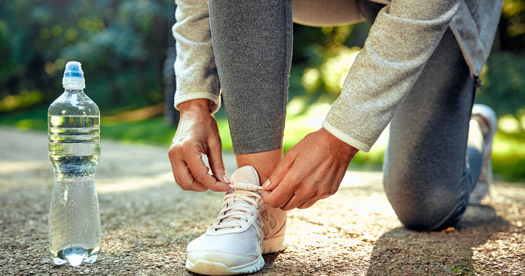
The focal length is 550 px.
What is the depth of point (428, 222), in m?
0.830
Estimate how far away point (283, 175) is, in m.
0.636
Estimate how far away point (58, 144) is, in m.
0.723
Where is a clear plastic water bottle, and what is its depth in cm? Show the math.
Position in the image: (74, 171)
Opposite edges: (74, 61), (75, 265)
Apparent size = √((75 − 74)² + (265 − 61)²) = 204 px
True size ≈ 26.2 cm
Distance from the camera = focal length × true size / apparent size = 550 × 26.2 / 204 = 70.6 cm
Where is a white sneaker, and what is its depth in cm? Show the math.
Position in the image: (487, 151)
Opposite edges: (478, 203), (487, 106)
Apparent size = √((487 − 478)² + (203 − 106)²) = 97 px
True size ≈ 18.2 cm
Distance from the camera = focal length × true size / apparent size = 550 × 18.2 / 97 = 103.2 cm
